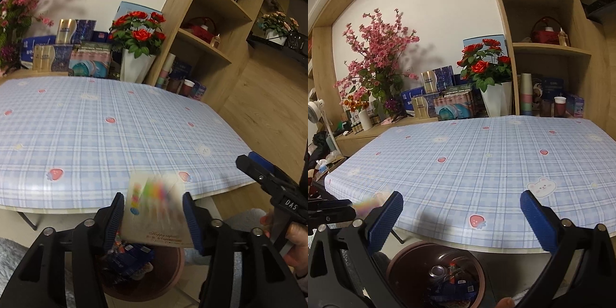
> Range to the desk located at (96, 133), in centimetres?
31
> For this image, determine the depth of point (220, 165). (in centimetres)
40
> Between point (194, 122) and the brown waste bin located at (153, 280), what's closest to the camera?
brown waste bin located at (153, 280)
